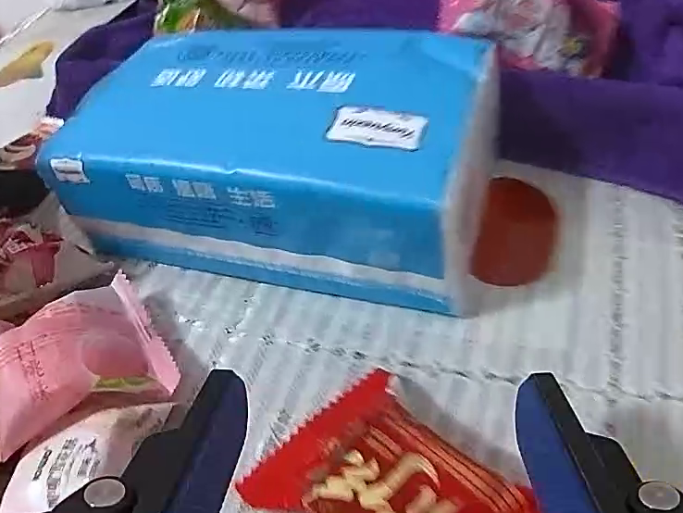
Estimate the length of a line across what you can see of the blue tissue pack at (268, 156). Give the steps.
Physical span ~ 9.2 cm
Endpoints: (250, 280), (287, 30)
Span in pixels = sqrt((287 - 250)**2 + (280 - 30)**2) = 253 px
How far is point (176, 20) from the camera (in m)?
0.278
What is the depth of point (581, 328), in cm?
17.1
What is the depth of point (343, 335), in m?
0.181
